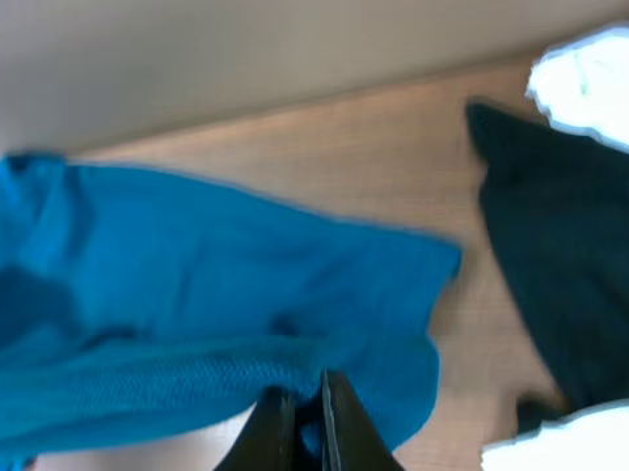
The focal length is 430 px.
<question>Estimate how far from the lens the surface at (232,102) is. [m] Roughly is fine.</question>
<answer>0.44 m</answer>
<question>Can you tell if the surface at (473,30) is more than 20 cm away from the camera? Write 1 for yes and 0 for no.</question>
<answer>1</answer>
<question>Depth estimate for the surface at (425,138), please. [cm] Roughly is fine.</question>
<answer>39 cm</answer>
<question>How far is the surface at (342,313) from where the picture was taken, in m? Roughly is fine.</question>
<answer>0.37 m</answer>
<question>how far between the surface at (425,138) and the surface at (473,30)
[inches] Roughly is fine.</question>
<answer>4 in</answer>
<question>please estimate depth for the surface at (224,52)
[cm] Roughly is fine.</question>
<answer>36 cm</answer>
